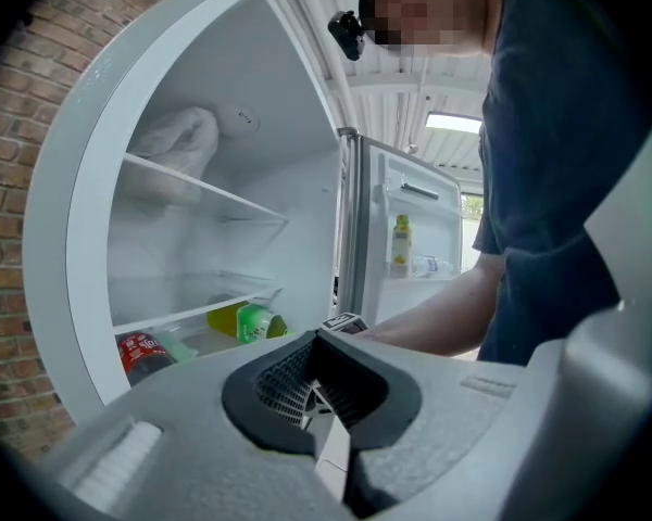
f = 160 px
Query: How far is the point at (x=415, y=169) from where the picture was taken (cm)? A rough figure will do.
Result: About 45 centimetres.
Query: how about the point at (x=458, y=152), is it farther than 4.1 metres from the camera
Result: Nope.
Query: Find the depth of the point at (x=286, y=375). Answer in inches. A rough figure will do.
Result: 3 inches.
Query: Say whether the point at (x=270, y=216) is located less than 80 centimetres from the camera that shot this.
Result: Yep.
